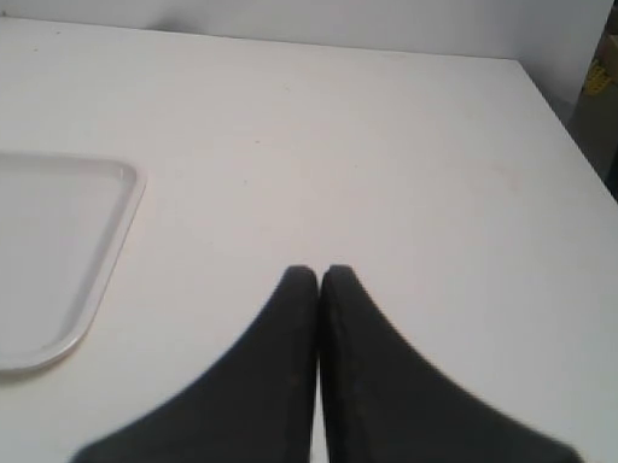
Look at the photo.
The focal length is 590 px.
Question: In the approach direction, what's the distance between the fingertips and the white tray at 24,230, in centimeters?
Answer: roughly 25.8 centimeters

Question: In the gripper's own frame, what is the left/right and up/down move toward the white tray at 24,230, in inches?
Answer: 7.3 inches left / 3.9 inches down

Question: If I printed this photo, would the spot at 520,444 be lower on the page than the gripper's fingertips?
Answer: yes

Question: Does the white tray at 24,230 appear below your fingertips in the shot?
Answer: no

